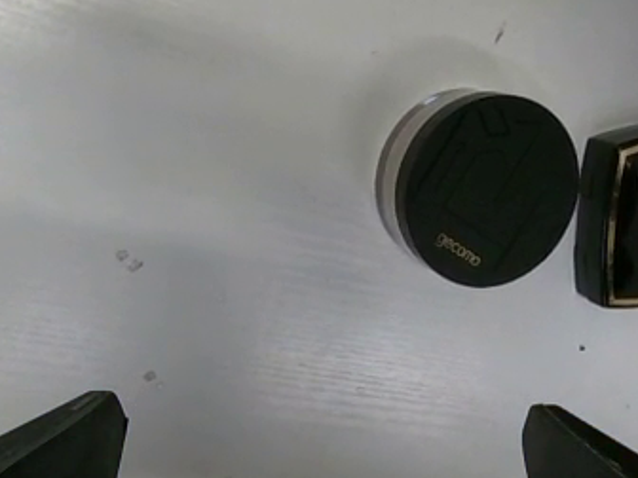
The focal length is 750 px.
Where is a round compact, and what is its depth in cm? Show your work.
Location: (477, 165)
Edges: (377, 177), (575, 201)
Span in the image = √((575 - 377)² + (201 - 177)²) = 199 px
Actual span ≈ 6.6 cm
Depth = focal length × actual span / span in the image = 750 × 6.6 / 199 = 24.9 cm
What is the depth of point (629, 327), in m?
0.308
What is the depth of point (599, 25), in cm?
25.6
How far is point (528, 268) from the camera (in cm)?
25.0
